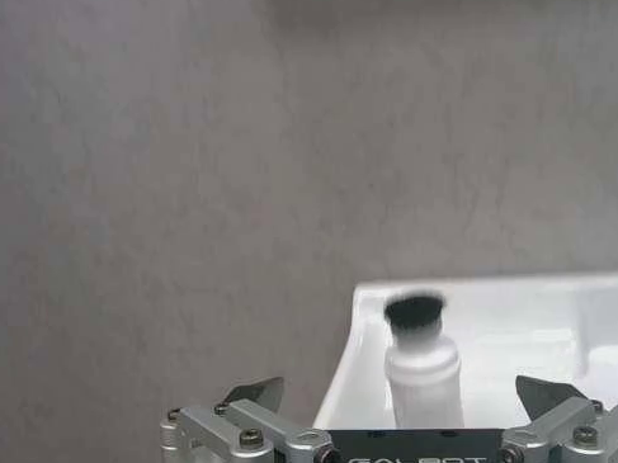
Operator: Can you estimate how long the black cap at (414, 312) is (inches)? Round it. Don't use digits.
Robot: one inch
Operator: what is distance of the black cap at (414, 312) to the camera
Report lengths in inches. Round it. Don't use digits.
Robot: ten inches
